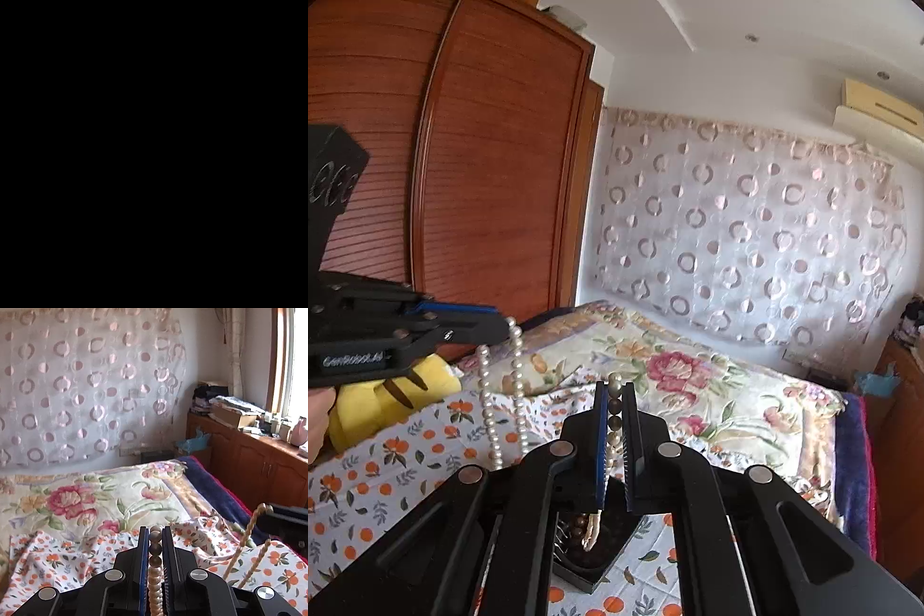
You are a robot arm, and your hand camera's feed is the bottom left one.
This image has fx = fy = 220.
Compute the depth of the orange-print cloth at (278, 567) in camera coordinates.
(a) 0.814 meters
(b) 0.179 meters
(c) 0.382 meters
c
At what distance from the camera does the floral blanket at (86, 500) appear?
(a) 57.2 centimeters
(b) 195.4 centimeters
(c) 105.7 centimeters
c
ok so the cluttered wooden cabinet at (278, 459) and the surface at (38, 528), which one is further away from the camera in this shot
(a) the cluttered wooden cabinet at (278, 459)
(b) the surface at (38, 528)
a
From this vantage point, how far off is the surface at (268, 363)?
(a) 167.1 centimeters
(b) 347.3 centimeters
a
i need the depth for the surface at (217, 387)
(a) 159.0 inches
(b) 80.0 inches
b
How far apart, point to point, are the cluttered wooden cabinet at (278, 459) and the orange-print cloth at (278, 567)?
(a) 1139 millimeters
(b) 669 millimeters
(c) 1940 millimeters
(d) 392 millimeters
a
